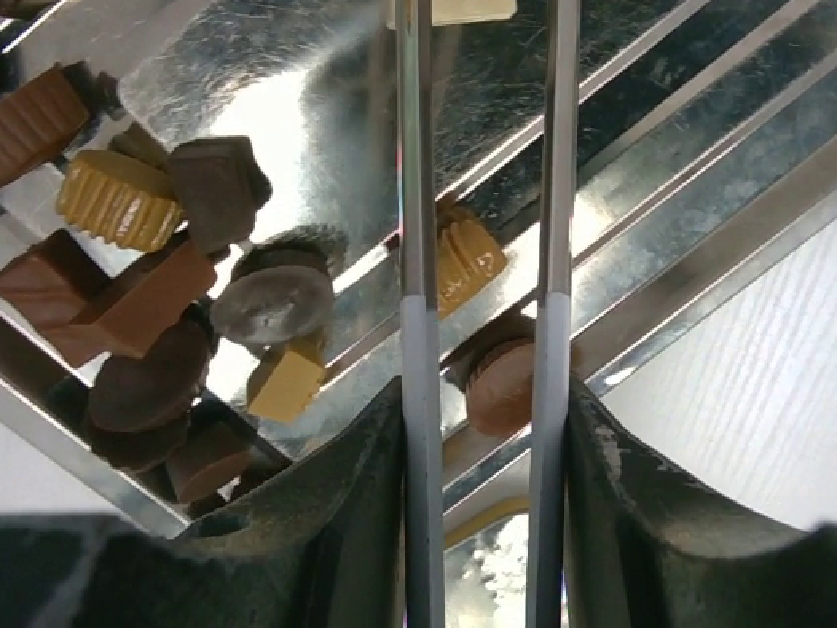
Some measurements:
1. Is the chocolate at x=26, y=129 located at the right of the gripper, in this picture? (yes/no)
No
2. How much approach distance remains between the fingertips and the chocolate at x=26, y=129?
2.3 inches
